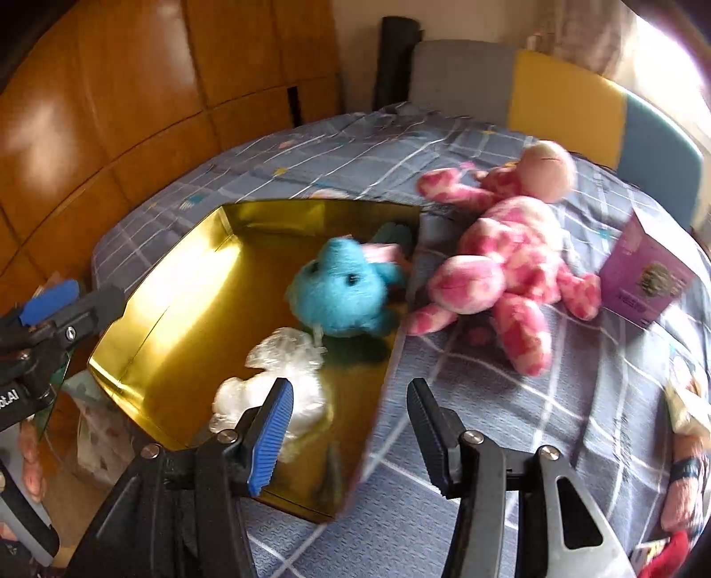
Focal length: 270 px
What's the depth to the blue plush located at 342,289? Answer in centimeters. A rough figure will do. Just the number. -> 19
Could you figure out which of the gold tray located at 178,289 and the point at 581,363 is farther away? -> gold tray located at 178,289
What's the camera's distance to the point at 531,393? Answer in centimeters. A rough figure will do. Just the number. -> 18
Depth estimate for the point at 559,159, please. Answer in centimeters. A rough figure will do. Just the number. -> 19
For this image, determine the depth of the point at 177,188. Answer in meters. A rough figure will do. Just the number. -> 0.57
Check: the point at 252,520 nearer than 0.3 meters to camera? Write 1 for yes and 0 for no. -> 1
